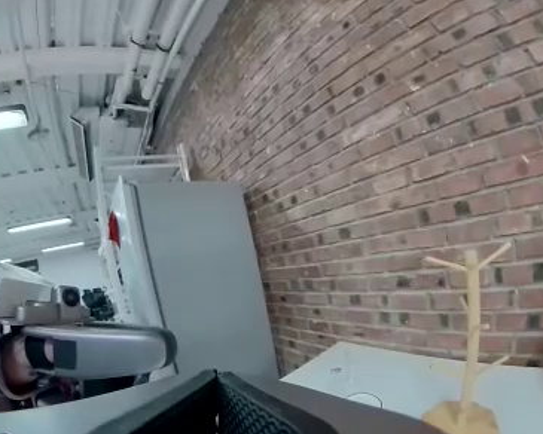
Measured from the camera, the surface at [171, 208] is 0.81 m away.
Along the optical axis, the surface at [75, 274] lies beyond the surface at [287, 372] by 1.84 m.
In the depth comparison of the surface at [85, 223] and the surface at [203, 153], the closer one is the surface at [203, 153].
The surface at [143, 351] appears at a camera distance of 0.10 m.
